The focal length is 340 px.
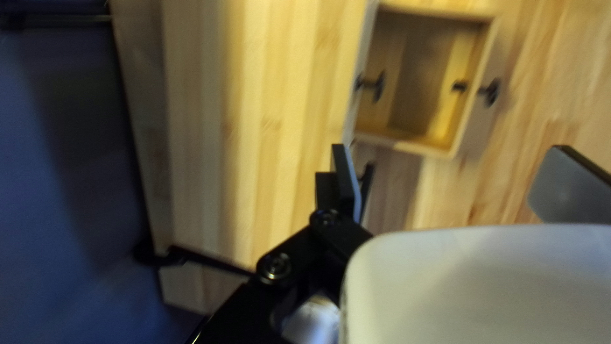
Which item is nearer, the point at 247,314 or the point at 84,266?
the point at 247,314

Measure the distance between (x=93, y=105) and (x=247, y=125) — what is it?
0.36 m

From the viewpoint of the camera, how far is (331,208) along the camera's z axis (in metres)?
0.11

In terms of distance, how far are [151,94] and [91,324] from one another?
0.43 metres

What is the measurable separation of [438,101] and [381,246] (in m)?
0.40

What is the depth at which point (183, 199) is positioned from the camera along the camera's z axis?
0.41 m

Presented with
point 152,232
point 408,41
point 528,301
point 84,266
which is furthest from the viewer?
point 152,232

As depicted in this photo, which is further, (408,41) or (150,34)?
(150,34)

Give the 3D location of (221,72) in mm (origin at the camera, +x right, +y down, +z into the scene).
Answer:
(-79, -89, 327)

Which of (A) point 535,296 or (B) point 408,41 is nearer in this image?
(A) point 535,296

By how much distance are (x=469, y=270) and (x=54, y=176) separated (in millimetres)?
598

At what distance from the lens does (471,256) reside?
7.0 centimetres

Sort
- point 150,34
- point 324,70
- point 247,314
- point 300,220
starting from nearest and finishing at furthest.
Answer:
point 247,314, point 324,70, point 300,220, point 150,34

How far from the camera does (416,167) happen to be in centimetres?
47.0

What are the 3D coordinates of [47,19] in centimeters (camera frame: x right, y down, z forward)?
(-34.9, -19.7, 45.9)

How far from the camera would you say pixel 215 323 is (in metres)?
0.08

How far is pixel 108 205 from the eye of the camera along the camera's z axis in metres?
0.61

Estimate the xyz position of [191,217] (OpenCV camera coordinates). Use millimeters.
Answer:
(-136, 65, 413)

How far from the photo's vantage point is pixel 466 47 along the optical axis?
0.40 meters

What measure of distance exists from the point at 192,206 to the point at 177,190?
26mm

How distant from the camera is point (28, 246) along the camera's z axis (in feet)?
1.59

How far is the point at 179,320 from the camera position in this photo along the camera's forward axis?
872 millimetres

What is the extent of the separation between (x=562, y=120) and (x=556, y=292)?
0.43 m
